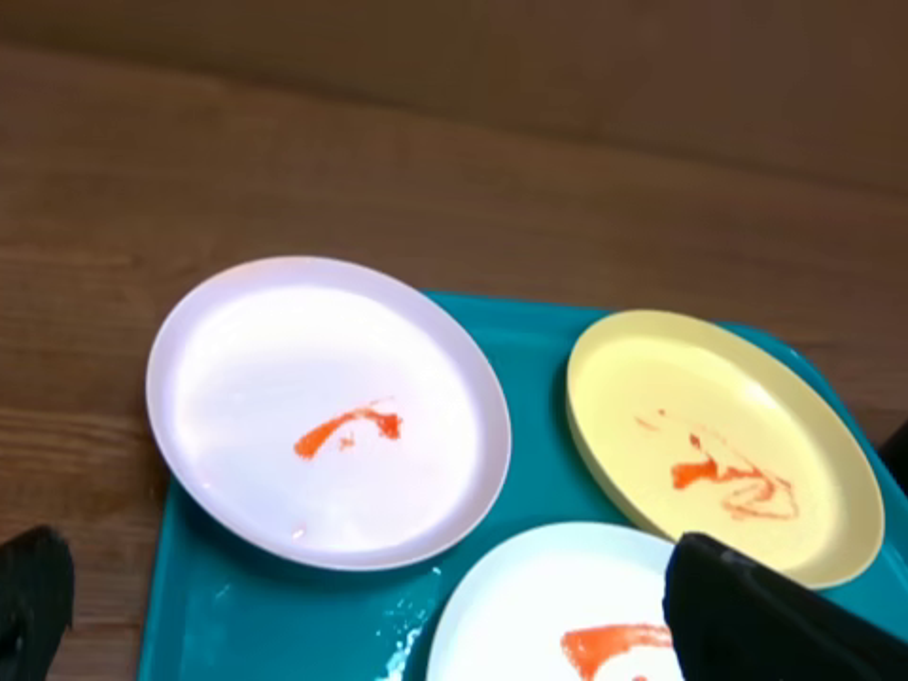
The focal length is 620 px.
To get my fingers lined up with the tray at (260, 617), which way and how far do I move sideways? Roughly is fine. Best guess: 5cm left.
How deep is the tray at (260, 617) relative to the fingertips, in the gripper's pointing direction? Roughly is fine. It's 11cm.
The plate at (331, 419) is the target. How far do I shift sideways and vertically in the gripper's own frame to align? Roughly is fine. It's 2cm left and 10cm down in the gripper's frame.
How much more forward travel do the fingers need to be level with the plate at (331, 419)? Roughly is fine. Looks like 20cm.
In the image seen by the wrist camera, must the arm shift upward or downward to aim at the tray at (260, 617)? Down.
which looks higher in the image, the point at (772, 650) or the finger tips The finger tips are higher in the image.
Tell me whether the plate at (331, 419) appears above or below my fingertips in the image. In the image, the plate at (331, 419) is above the fingertips.
